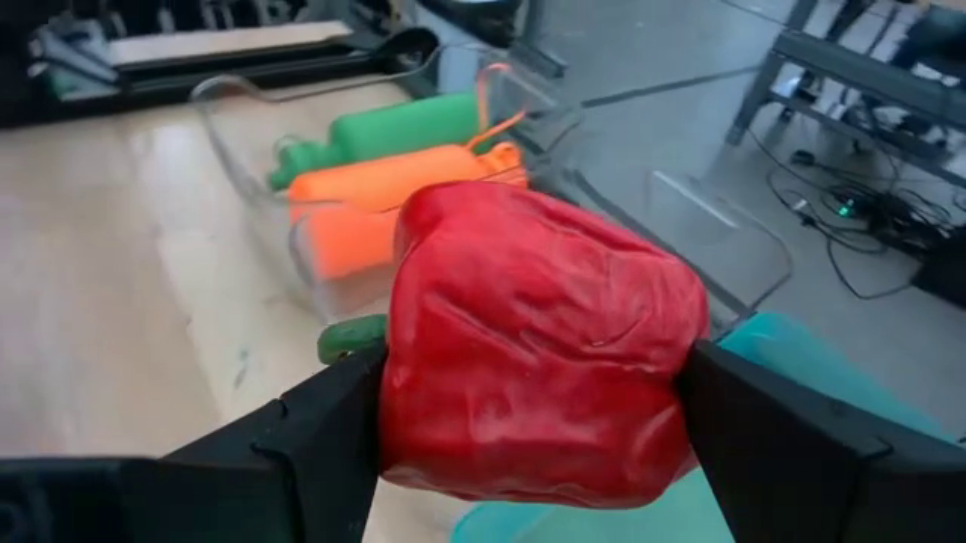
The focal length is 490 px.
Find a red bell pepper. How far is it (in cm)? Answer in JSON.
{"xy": [548, 311], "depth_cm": 8.5}
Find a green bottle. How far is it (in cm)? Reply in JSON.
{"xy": [408, 127], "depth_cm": 40.2}
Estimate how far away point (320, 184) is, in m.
0.312
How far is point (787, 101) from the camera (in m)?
2.366
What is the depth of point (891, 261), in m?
1.892
